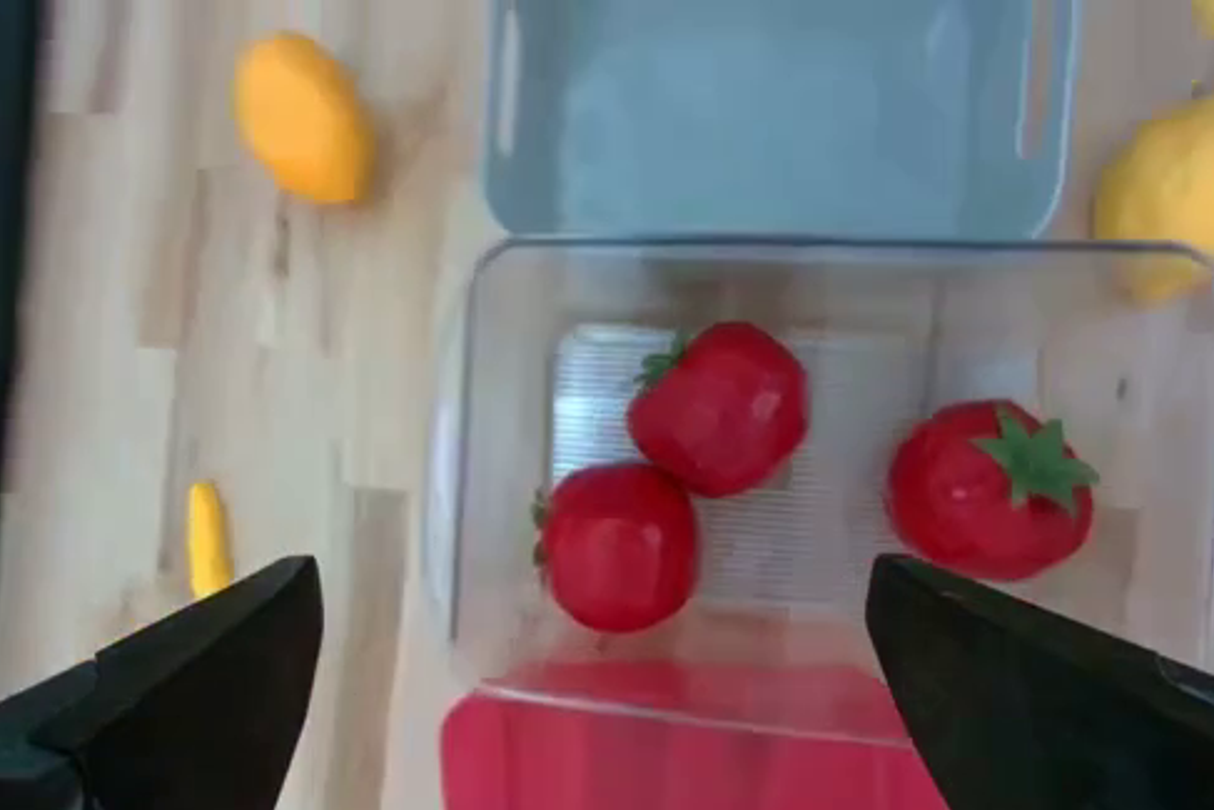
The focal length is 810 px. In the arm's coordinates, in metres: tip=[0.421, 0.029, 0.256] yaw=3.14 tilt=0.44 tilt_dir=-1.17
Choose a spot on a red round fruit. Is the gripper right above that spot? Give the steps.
Red round fruit: at (616, 552)
Going straight down, the gripper lands at: (647, 535)
Offset right in the picture ≈ -0.012 m
Offset up in the picture ≈ -0.006 m
Picture right, in the arm's axes = (cos(yaw), sin(yaw)) = (cos(3.14), sin(3.14)) = (-1.000, 0.002)
Picture up, in the arm's axes = (-sin(yaw), cos(yaw)) = (-0.002, -1.000)
Move = offset right · picture right + offset up · picture up = -0.012 · (-1.000, 0.002) + (-0.006) · (-0.002, -1.000) = (0.012, 0.006) m
Target = tip + move = (0.421, 0.029) + (0.012, 0.006) = (0.433, 0.035) m
Distance to move = √(0.012² + 0.006²) = 0.013 m
Lined up (within 0.02 m)? 0.013 < 0.02, so yes
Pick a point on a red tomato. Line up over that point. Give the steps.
Red tomato: at (716, 419)
Going straight down, the gripper lands at: (647, 535)
Offset right in the picture ≈ 0.025 m
Offset up in the picture ≈ 0.042 m
Picture right, in the arm's axes = (cos(yaw), sin(yaw)) = (cos(3.14), sin(3.14)) = (-1.000, 0.002)
Picture up, in the arm's axes = (-sin(yaw), cos(yaw)) = (-0.002, -1.000)
Move = offset right · picture right + offset up · picture up = 0.025 · (-1.000, 0.002) + 0.042 · (-0.002, -1.000) = (-0.025, -0.042) m
Target = tip + move = (0.421, 0.029) + (-0.025, -0.042) = (0.396, -0.013) m
Distance to move = √((-0.025)² + (-0.042)²) = 0.049 m
Already lined up (within 0.02 m)? 0.049 ≥ 0.02, so no
